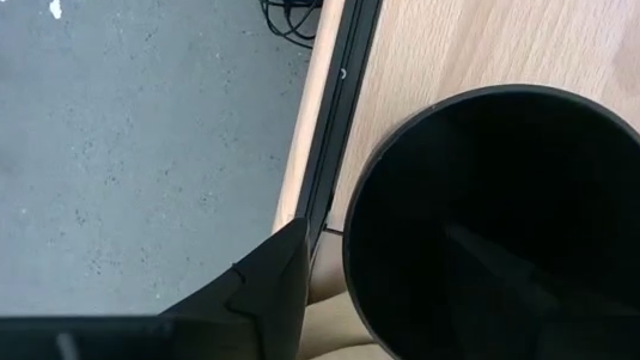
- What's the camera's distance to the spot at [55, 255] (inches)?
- 47.2 inches
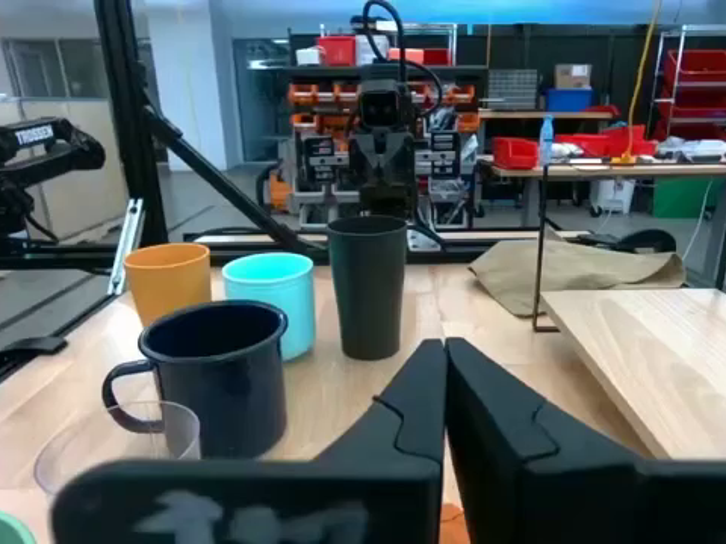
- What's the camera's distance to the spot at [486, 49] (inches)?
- 163.3 inches
